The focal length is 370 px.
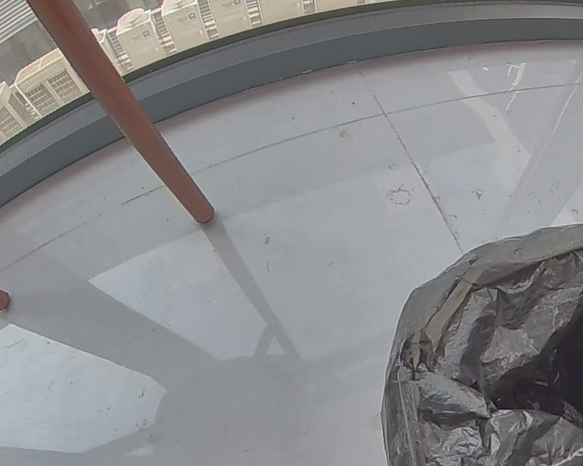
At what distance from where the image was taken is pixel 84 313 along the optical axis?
48.9 centimetres

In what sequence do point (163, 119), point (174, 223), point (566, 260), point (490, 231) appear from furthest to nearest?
point (163, 119), point (174, 223), point (490, 231), point (566, 260)

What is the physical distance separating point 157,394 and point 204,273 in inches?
5.97

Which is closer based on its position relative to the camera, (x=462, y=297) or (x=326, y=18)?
(x=462, y=297)

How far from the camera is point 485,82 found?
58.1 centimetres

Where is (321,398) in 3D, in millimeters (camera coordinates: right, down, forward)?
(25, 167, 360)

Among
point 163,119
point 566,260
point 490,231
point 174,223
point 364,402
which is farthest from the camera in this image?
point 163,119

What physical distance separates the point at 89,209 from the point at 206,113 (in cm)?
23.2

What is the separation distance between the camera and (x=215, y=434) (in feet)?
1.197

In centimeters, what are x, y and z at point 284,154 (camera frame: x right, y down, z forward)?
(-1.1, -11.0, 55.4)

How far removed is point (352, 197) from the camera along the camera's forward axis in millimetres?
490

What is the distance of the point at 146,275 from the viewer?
49.5cm

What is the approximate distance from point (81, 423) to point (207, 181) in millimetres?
350

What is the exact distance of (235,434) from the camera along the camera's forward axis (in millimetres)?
360

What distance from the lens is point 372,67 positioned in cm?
63.6

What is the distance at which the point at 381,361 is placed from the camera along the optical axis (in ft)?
1.212

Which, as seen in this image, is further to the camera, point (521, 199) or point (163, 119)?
point (163, 119)

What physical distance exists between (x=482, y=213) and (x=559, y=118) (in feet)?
0.857

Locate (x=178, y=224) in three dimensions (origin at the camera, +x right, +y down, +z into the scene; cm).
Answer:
(-15.1, -1.4, 52.6)

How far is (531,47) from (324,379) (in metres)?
0.725

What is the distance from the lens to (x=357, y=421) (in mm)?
338

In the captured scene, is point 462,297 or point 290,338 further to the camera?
point 290,338

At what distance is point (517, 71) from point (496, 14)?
12.7cm
